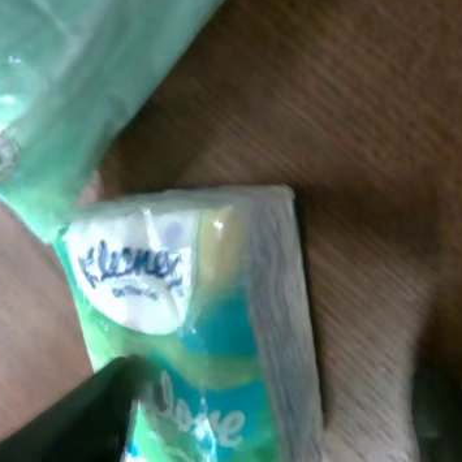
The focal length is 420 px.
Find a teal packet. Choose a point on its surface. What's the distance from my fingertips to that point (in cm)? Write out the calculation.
Where the fingertips would meet: at (266, 381), depth ≈ 9.5 cm
Teal packet: at (182, 259), depth ≈ 7.7 cm
Forward = object depth − fingertip depth = 7.7 − 9.5 = -1.8 cm
Right of the fingertips ≈ -1.5 cm
Down from the fingertips ≈ -2.9 cm
Straight-line distance = √(forward² + right² + down²) = √((-1.8)² + (-1.5)² + (-2.9)²) = 3.7 cm
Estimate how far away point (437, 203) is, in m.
0.087
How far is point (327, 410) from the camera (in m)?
0.111
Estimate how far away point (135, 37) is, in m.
0.081
